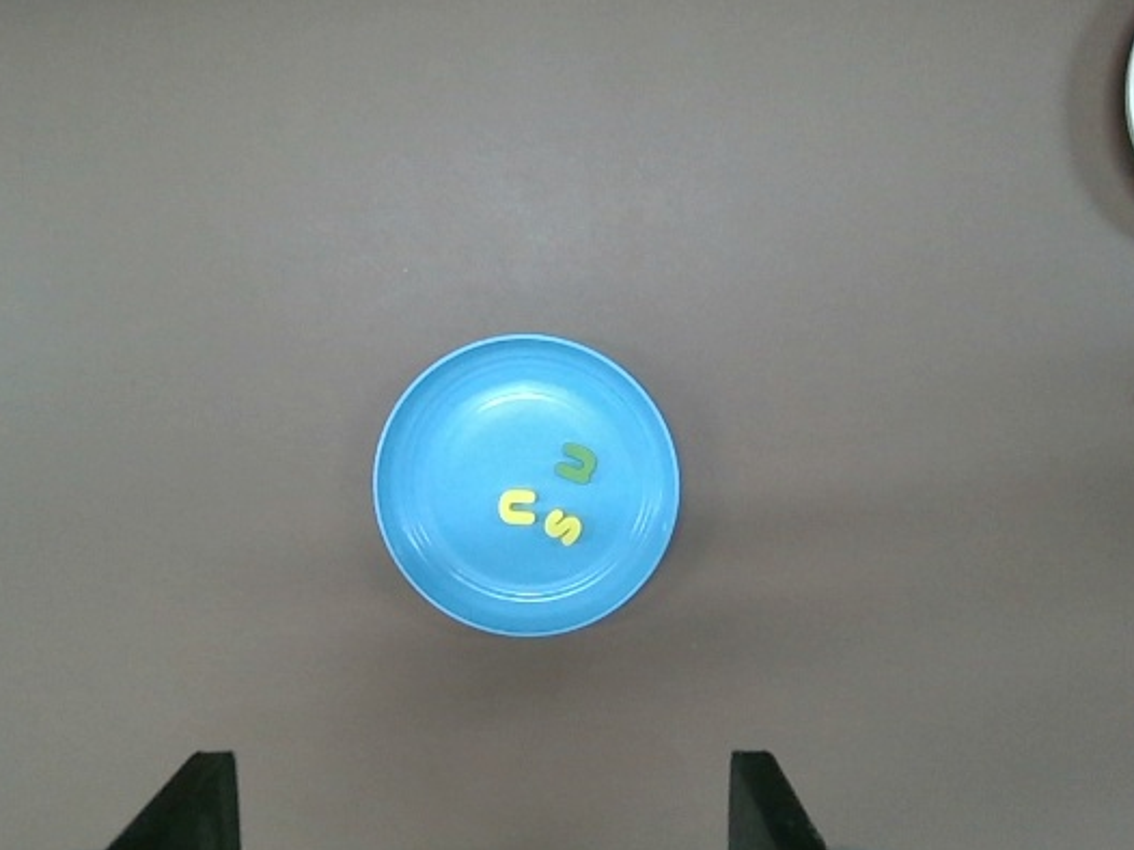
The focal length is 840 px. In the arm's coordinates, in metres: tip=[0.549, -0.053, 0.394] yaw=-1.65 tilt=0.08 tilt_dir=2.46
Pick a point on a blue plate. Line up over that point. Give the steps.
Blue plate: pixel (524, 464)
Where the gripper would land: (549, 458)
Offset right in the picture ≈ -0.017 m
Offset up in the picture ≈ -0.004 m
Picture right, in the arm's axes = (cos(yaw), sin(yaw)) = (cos(-1.65), sin(-1.65)) = (-0.079, -0.997)
Picture up, in the arm's axes = (-sin(yaw), cos(yaw)) = (0.997, -0.079)
Move = offset right × picture right + offset up × picture up = -0.017 × (-0.079, -0.997) + (-0.004) × (0.997, -0.079) = (-0.003, 0.017) m
Goal = tip + move = (0.549, -0.053) + (-0.003, 0.017) = (0.546, -0.036) m
Distance to move = √((-0.003)² + 0.017²) = 0.017 m
Already lined up (within 0.02 m)? 0.017 < 0.02, so yes
